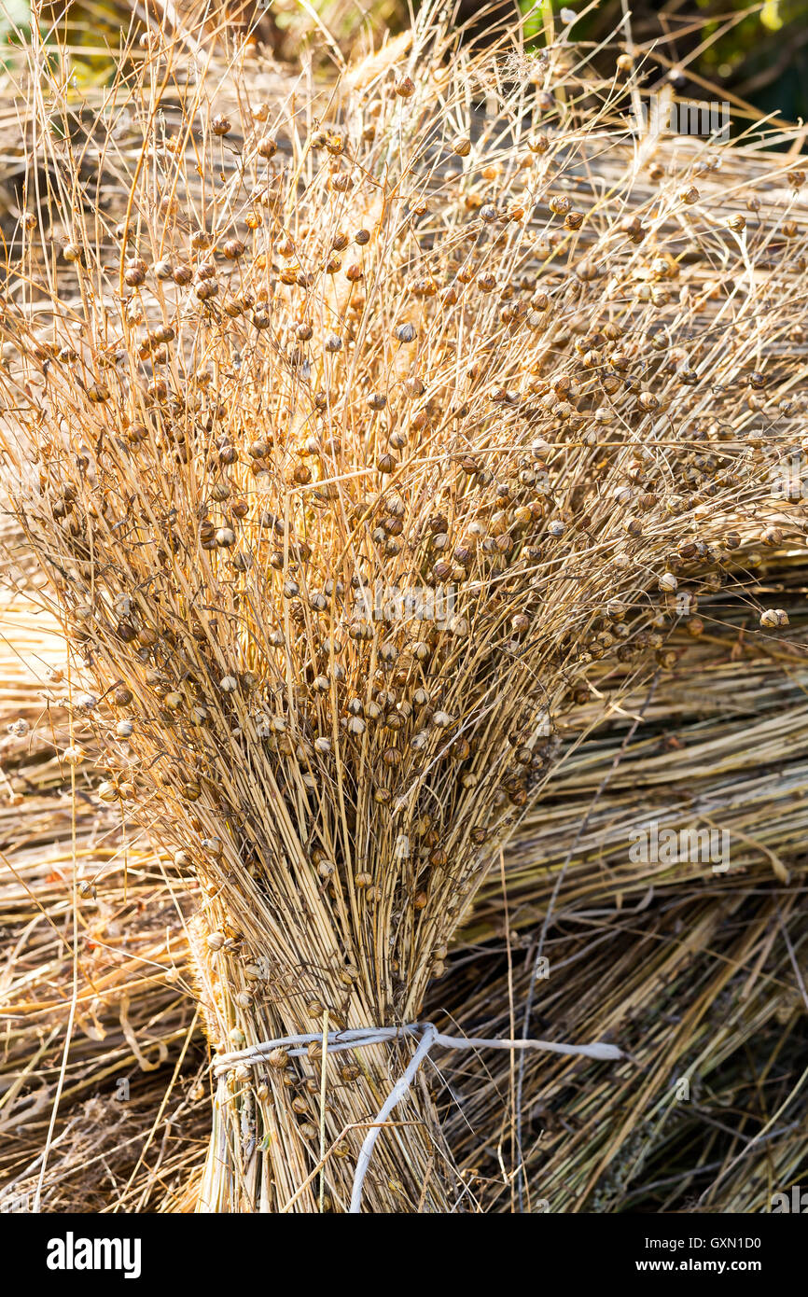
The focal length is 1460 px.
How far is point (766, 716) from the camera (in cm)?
93.8
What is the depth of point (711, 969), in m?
0.950
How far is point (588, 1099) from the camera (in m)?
0.892
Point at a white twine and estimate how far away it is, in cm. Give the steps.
Pixel: (408, 1077)
Opposite edges: (216, 1073), (618, 1050)
Span in pixels = √((618 − 216)² + (1073 − 1050)²) = 403 px
True span ≈ 20.0 cm
Distance from the camera = focal length × true span ÷ span in pixels = 1460 × 20.0 ÷ 403 = 72.5 cm
